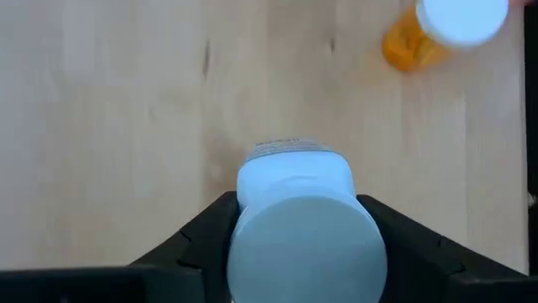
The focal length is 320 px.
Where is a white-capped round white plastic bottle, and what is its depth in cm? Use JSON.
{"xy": [306, 259], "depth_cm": 7.6}
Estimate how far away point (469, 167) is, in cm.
23.3
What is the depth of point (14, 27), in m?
0.22
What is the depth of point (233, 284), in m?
0.08
